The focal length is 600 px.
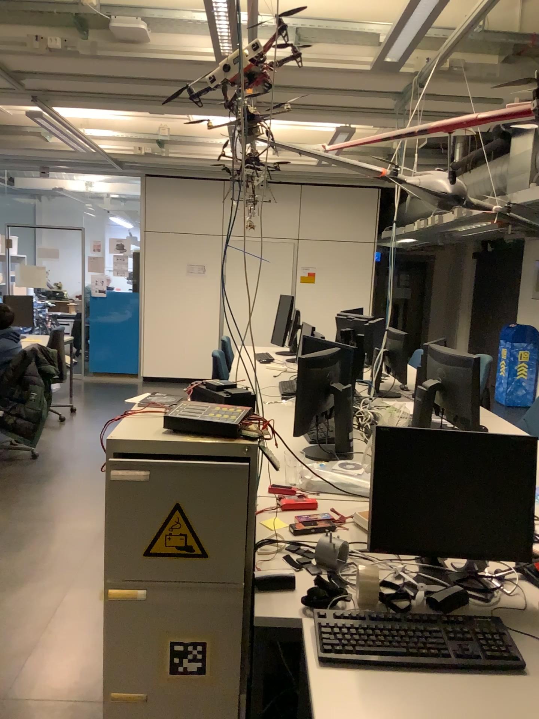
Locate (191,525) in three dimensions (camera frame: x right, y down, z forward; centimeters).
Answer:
(-21, 46, 159)

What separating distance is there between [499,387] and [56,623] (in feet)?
9.81

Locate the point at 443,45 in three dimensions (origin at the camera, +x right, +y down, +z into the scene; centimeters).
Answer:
(93, -163, 318)

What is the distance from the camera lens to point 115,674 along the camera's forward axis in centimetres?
165

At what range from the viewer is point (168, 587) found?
1.60 meters

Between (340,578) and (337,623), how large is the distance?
22 cm

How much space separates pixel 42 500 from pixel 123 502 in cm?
265

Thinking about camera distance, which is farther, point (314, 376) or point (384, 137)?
point (314, 376)

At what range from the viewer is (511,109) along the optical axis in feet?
5.63

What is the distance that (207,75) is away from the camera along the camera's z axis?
3830mm

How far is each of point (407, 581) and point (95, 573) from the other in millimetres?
1958

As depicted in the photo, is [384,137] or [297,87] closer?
[384,137]

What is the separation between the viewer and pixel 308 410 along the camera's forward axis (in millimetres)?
2738

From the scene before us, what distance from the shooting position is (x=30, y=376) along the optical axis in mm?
4691

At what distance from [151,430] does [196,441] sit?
16 cm

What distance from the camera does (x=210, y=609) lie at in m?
1.62

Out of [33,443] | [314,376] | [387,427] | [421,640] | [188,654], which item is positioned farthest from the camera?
[33,443]

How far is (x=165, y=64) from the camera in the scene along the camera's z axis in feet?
12.5

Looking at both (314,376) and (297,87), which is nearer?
(314,376)

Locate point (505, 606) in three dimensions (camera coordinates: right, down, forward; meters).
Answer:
(0.62, 0.66, 1.55)

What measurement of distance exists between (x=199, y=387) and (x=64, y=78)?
10.1ft

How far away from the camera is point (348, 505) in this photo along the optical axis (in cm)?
216

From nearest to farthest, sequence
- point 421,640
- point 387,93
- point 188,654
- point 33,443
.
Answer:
point 421,640 < point 188,654 < point 387,93 < point 33,443
